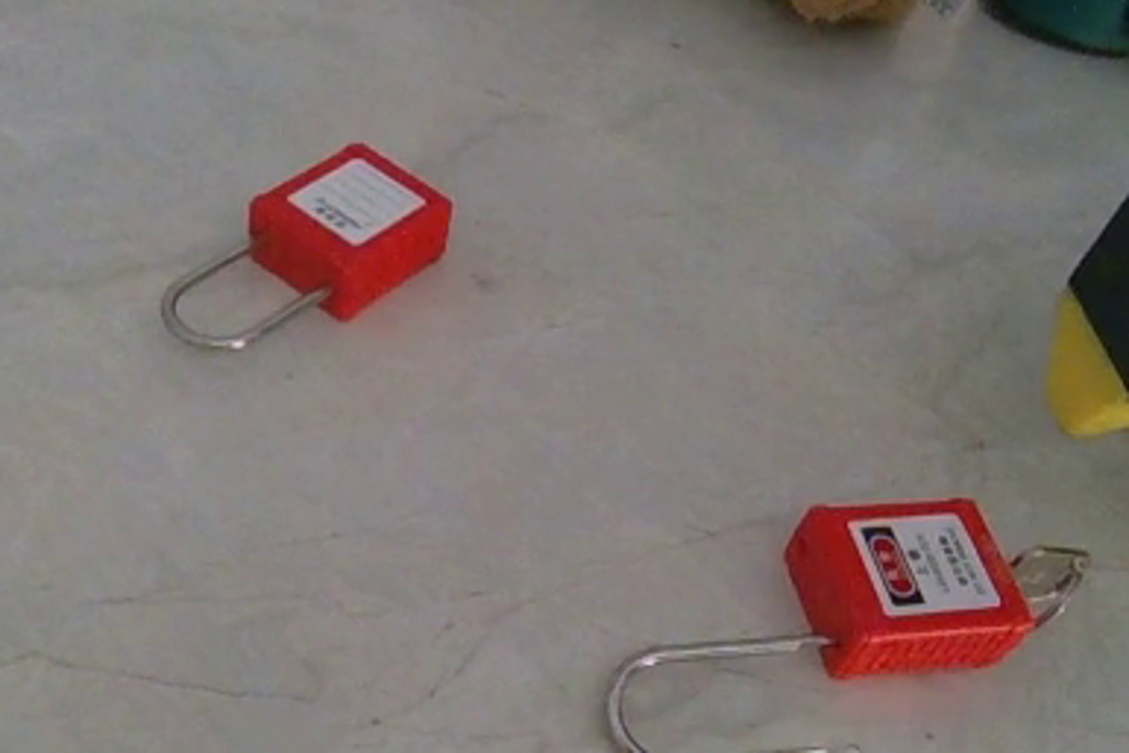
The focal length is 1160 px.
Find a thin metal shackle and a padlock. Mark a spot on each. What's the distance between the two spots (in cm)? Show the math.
Thin metal shackle: pixel (183, 285), depth: about 31.8 cm
Padlock: pixel (350, 227), depth: about 31.6 cm
Offset in the image plane: about 4.9 cm
Depth offset = 31.8 - 31.6 = 0.2 cm
Distance = sqrt(offset in the image plane^2 + depth offset^2) = sqrt(4.9^2 + 0.2^2) = 4.9 cm
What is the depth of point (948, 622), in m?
0.26
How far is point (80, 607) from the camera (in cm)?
25.6
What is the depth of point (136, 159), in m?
0.35
